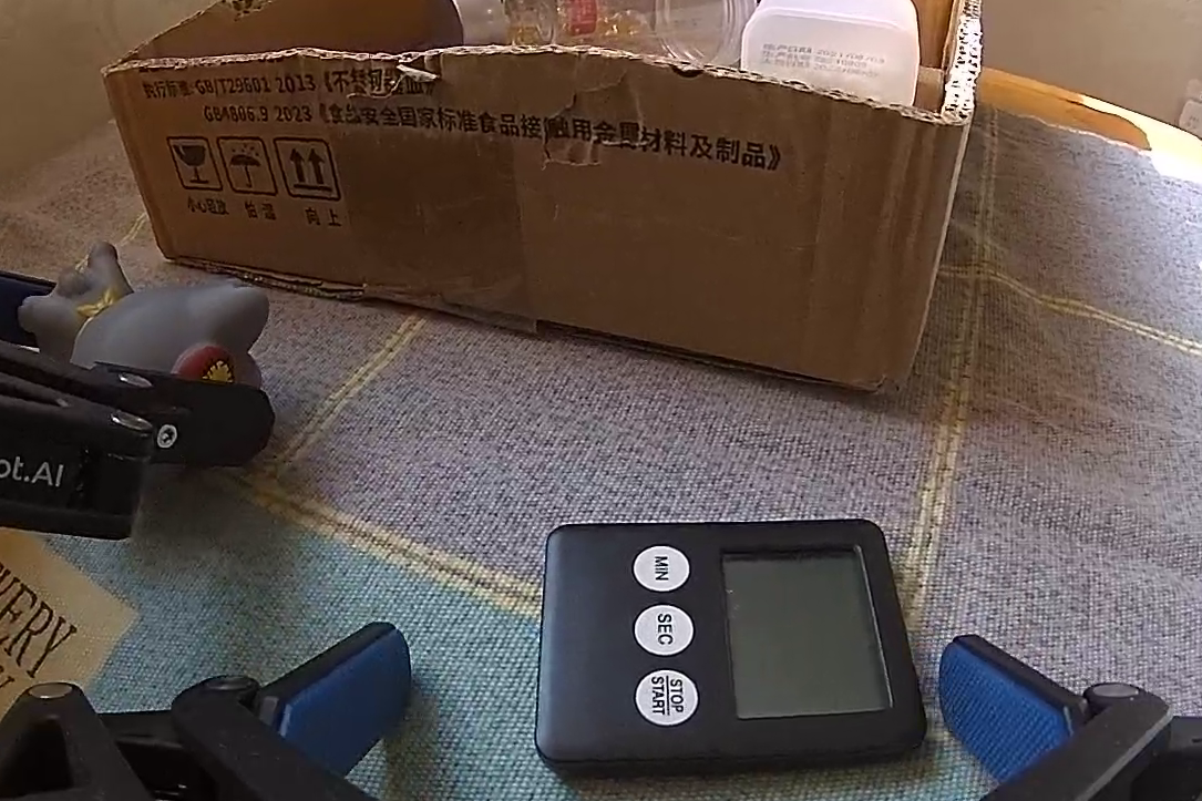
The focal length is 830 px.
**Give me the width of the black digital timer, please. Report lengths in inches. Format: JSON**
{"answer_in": 2.7}

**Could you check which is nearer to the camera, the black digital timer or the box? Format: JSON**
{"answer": "black digital timer"}

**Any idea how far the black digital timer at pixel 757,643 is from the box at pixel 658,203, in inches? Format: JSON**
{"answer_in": 3.8}

